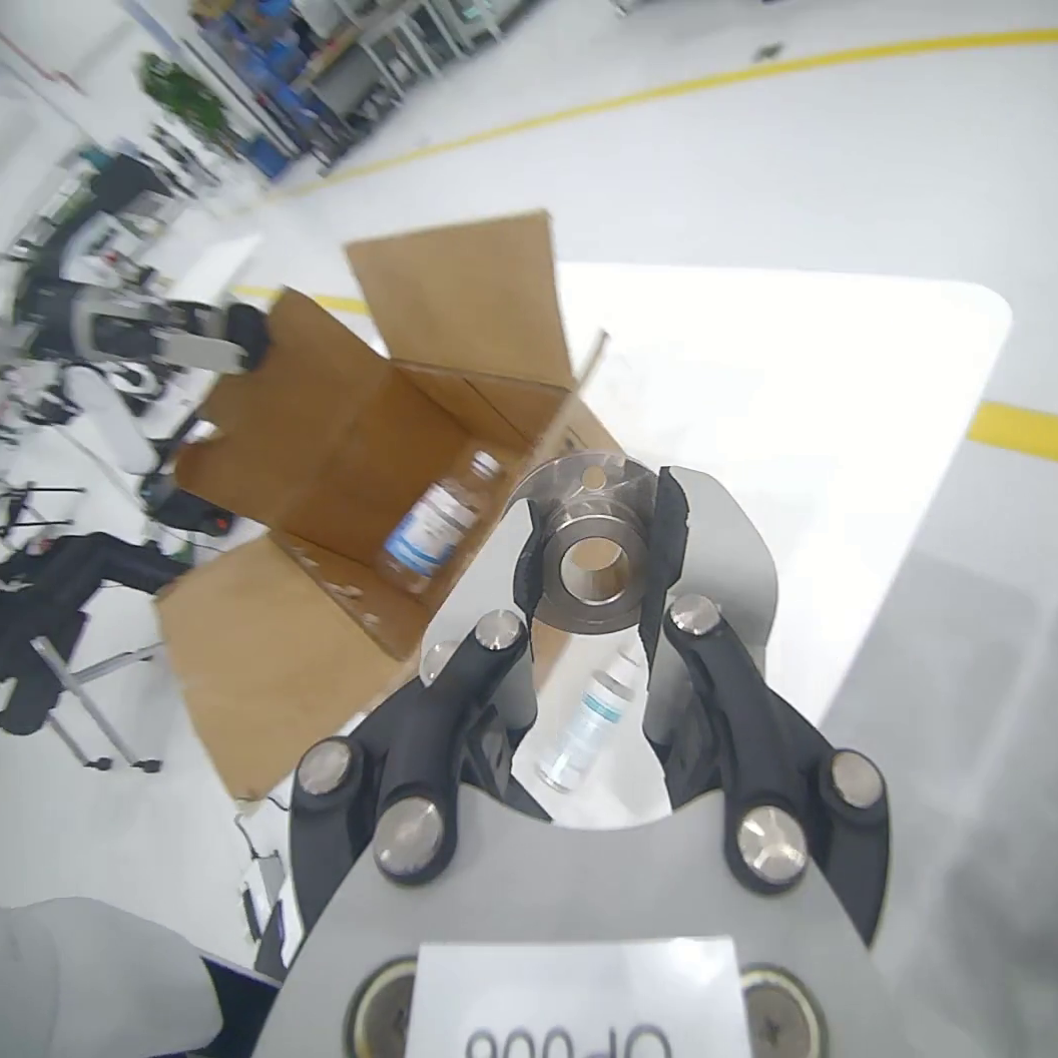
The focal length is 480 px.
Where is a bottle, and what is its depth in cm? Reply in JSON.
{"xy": [417, 549], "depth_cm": 53.0}
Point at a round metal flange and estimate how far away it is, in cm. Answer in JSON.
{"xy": [586, 497], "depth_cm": 12.2}
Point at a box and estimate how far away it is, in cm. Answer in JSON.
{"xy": [288, 637], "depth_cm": 36.5}
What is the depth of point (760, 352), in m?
0.50
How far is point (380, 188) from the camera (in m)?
3.47
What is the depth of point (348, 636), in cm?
35.8
